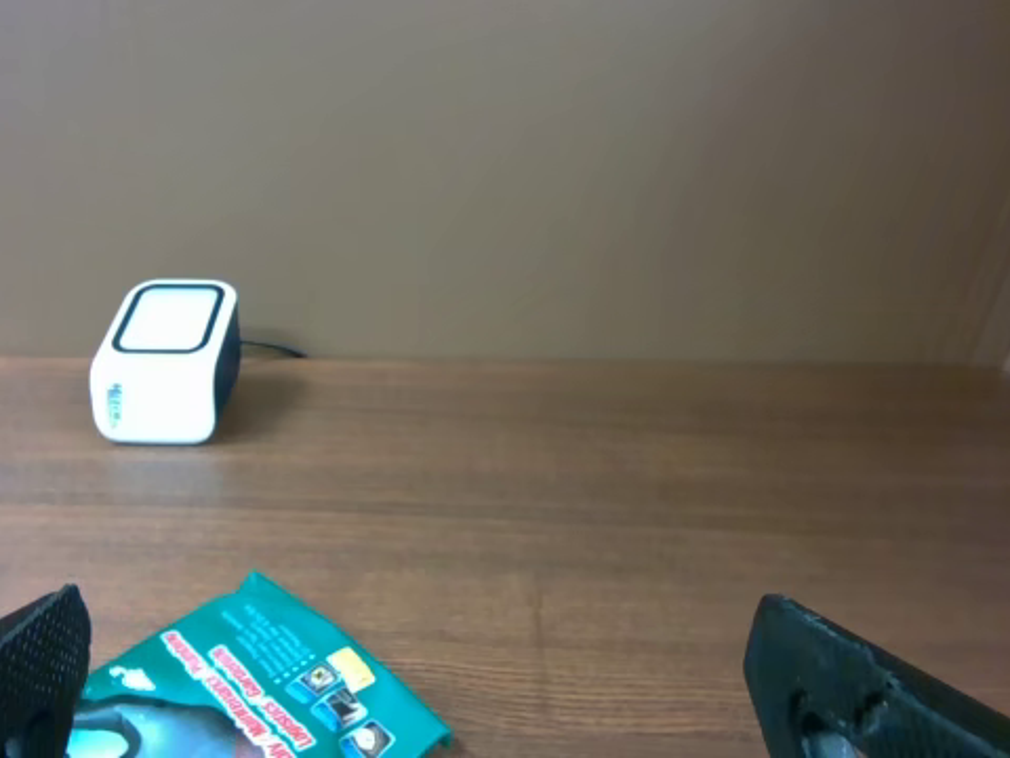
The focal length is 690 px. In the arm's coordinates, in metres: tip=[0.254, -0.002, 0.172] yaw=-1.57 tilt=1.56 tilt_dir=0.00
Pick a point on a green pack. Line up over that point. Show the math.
Green pack: at (249, 683)
Going straight down, the gripper lands: below the image
Gap right in the image: about -0.068 m
Gap up in the image: about 0.127 m
Image right, in the arm's axes = (cos(yaw), sin(yaw)) = (cos(-1.57), sin(-1.57)) = (0.001, -1.000)
Image up, in the arm's axes = (-sin(yaw), cos(yaw)) = (1.000, 0.001)
Move = gap right * image right + gap up * image up = -0.068 * (0.001, -1.000) + 0.127 * (1.000, 0.001) = (0.127, 0.068) m
New position = tip + move = (0.254, -0.002) + (0.127, 0.068) = (0.381, 0.066) m
Length of the move = sqrt(0.127^2 + 0.068^2) = 0.144 m
Already lined up (within 0.02 m)? 0.144 >= 0.02, so no
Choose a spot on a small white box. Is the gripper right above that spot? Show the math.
Small white box: at (165, 361)
Going straight down, the gripper lands: below the image
Gap right in the image: about -0.180 m
Gap up in the image: about 0.371 m
Image right, in the arm's axes = (cos(yaw), sin(yaw)) = (cos(-1.57), sin(-1.57)) = (0.001, -1.000)
Image up, in the arm's axes = (-sin(yaw), cos(yaw)) = (1.000, 0.001)
Move = gap right * image right + gap up * image up = -0.180 * (0.001, -1.000) + 0.371 * (1.000, 0.001) = (0.371, 0.180) m
New position = tip + move = (0.254, -0.002) + (0.371, 0.180) = (0.625, 0.178) m
Length of the move = sqrt(0.371^2 + 0.180^2) = 0.412 m
Lined up (within 0.02 m)? 0.412 >= 0.02, so no
